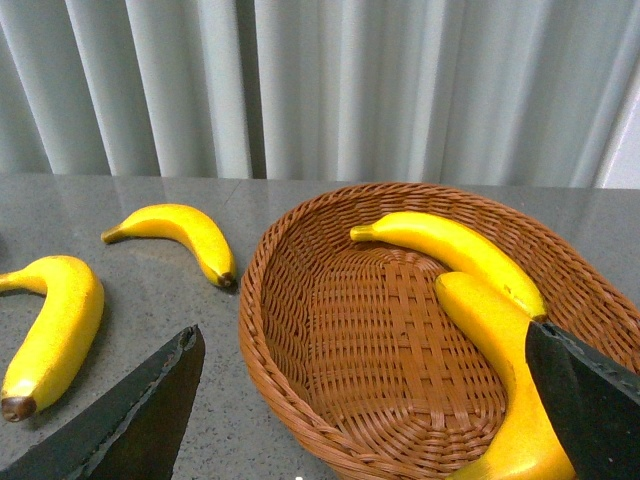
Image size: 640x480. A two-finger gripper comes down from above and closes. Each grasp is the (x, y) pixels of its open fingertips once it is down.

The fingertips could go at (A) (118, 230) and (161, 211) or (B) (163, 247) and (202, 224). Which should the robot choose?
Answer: B

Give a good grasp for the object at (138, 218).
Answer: [[167, 265], [230, 230]]

